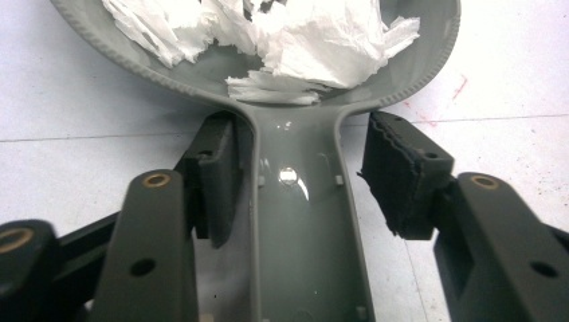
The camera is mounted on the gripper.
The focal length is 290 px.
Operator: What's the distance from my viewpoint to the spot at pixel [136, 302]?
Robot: 4.2 centimeters
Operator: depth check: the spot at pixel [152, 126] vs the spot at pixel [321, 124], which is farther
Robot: the spot at pixel [152, 126]
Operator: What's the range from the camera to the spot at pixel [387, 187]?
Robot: 8.4 centimeters
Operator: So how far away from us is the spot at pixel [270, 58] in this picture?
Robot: 9.9 centimeters
